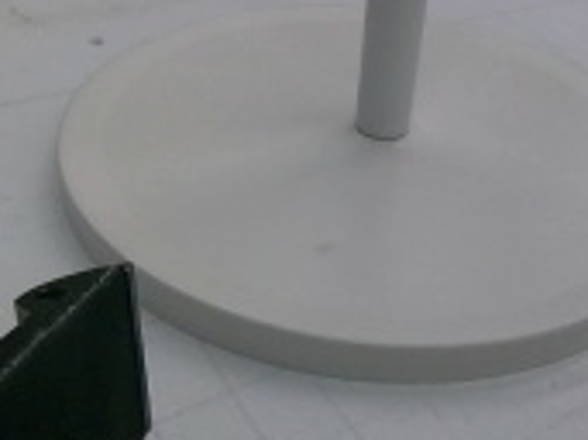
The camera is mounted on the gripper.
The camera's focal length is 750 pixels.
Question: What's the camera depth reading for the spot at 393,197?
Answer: About 23.2 cm

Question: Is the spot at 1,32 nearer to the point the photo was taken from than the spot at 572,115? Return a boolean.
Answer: False

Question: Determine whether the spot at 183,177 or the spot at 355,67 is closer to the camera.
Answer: The spot at 183,177

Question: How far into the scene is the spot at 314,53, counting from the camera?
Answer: About 30.7 cm

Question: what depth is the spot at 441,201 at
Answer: About 23.2 cm

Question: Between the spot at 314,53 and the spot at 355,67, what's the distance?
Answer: About 1.9 cm

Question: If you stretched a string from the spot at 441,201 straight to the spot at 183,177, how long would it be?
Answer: About 8.0 cm

